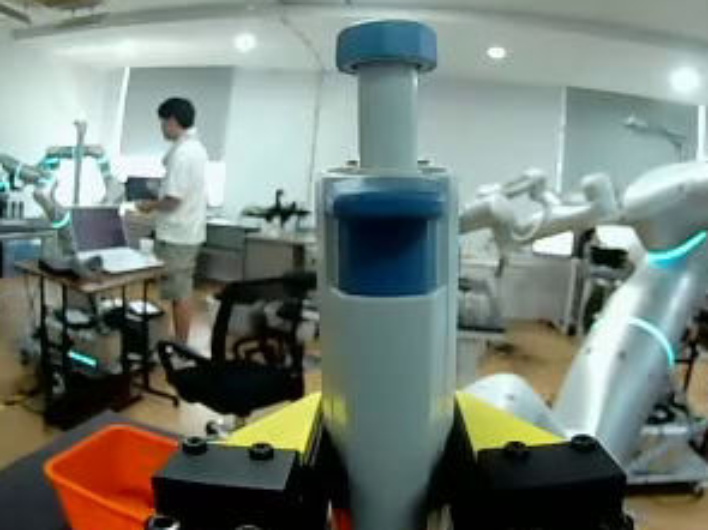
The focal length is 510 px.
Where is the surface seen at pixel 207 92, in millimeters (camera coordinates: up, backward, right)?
(1925, -5398, -1689)

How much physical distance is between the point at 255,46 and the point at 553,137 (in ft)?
10.245

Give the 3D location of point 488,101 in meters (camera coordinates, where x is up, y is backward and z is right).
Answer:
(1.654, -4.894, 1.371)

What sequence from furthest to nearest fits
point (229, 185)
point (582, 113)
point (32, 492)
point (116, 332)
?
point (229, 185) > point (582, 113) > point (116, 332) > point (32, 492)

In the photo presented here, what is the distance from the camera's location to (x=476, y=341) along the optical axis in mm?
1841

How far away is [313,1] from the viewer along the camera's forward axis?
139.57 inches

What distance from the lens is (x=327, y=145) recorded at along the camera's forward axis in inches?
205.35

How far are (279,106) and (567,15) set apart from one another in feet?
10.427

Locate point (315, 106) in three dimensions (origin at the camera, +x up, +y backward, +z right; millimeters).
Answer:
(1668, -5215, -418)

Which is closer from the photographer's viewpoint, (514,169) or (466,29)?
(466,29)

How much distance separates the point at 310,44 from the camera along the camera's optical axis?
170.81 inches

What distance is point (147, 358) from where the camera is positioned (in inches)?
104.20

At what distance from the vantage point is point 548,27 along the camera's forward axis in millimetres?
3251

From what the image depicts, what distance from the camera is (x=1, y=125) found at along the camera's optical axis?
418.5 cm

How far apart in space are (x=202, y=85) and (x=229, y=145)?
0.806 meters

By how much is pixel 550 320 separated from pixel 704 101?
2.905m

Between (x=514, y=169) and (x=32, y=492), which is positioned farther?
(x=514, y=169)

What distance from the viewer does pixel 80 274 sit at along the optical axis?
185.1 centimetres

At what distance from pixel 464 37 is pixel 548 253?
2237 millimetres

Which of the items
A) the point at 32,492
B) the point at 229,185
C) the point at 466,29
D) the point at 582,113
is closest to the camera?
the point at 32,492

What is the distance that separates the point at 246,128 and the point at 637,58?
400.5cm

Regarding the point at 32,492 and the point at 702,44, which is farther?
the point at 702,44

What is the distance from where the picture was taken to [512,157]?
4905mm
